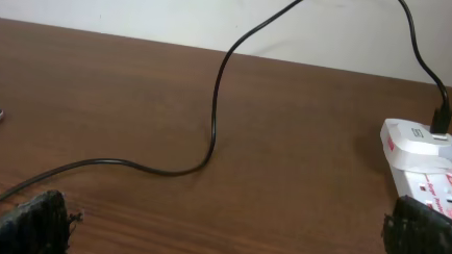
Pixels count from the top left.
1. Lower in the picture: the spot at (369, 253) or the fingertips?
The spot at (369, 253) is lower in the picture.
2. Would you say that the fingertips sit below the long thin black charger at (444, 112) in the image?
Yes.
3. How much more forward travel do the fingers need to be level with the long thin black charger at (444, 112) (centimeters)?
Estimated 22.3 cm.
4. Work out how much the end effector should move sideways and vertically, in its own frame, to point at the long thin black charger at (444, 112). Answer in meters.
Shift 0.210 m to the right and 0.092 m down.
